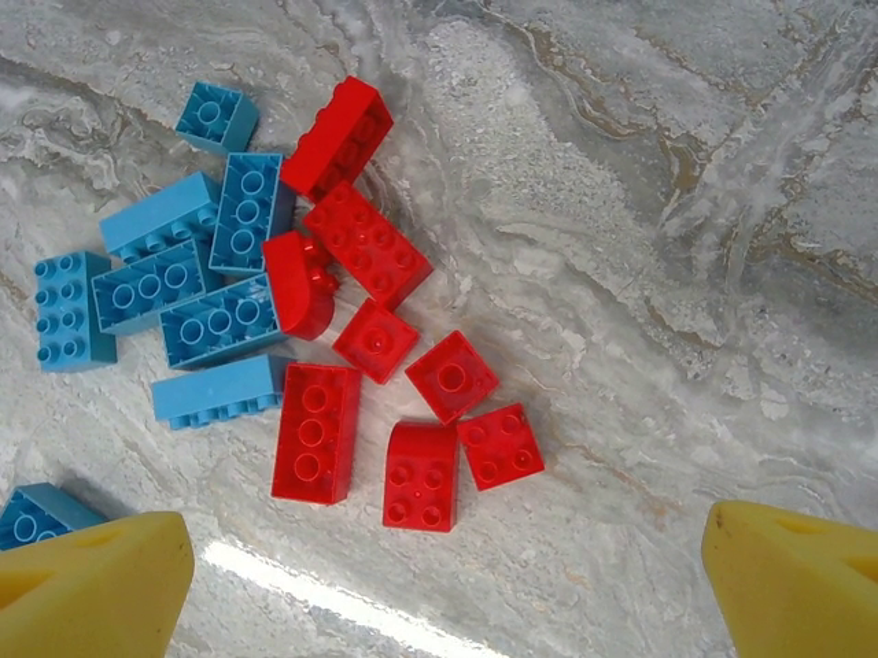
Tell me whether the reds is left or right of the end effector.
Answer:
left
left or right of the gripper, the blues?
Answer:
left
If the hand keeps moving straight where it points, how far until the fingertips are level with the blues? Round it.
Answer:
19 cm
